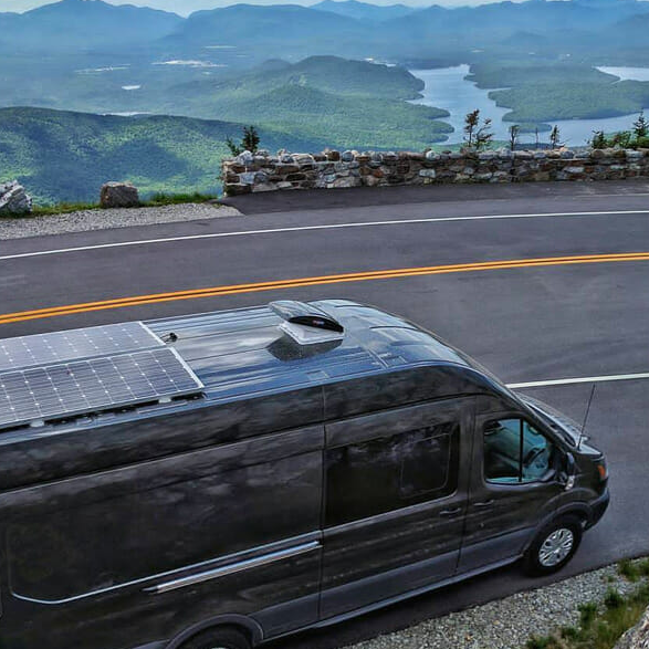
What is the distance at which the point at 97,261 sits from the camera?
618 inches

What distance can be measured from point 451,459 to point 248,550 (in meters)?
1.82

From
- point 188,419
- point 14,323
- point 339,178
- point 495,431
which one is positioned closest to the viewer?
point 188,419

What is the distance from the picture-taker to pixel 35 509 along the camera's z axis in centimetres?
490

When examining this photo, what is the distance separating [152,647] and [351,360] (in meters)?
2.51

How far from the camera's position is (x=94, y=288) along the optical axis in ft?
46.8

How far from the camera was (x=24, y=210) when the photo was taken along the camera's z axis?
61.6ft

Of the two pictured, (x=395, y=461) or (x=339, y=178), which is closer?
(x=395, y=461)

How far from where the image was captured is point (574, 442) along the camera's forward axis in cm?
749

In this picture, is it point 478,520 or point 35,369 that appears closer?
point 35,369

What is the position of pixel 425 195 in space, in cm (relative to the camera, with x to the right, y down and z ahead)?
(263, -338, 2140)

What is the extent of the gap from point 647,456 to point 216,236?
1052 centimetres

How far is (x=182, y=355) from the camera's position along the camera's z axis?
604cm

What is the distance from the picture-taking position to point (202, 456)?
543 cm

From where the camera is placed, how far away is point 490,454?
22.3ft

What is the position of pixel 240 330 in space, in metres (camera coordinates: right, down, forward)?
(-0.67, 0.05, 6.51)

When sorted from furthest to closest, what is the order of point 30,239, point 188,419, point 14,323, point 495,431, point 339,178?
point 339,178 > point 30,239 > point 14,323 > point 495,431 > point 188,419

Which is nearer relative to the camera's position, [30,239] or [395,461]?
[395,461]

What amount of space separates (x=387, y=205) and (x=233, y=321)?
558 inches

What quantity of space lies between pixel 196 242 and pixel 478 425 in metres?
11.4

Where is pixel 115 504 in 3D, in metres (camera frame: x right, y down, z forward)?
(-1.35, 1.16, 5.18)

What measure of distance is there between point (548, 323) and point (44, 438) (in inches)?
397

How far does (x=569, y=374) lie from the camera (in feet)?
38.3
